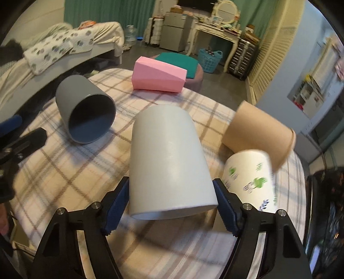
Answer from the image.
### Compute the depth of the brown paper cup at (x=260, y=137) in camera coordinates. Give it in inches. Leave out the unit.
5.0

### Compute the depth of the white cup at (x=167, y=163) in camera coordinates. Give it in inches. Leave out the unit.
3.4

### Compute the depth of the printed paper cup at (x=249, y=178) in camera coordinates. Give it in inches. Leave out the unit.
3.9

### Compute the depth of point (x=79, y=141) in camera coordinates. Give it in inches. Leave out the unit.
5.4

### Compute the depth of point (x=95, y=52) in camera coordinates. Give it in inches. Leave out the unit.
36.9

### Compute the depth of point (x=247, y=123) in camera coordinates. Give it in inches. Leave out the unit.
5.3

